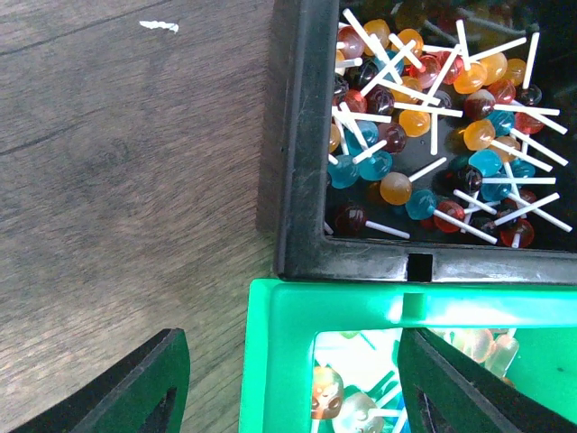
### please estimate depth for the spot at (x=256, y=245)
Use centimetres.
15.6 centimetres

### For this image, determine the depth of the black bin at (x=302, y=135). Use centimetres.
9.7 centimetres

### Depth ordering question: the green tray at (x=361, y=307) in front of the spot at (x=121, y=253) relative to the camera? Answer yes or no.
Yes

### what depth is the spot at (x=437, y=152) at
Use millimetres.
179 millimetres

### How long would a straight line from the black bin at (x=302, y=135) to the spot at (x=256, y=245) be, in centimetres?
7.1 centimetres

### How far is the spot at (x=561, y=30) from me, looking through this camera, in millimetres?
168 millimetres

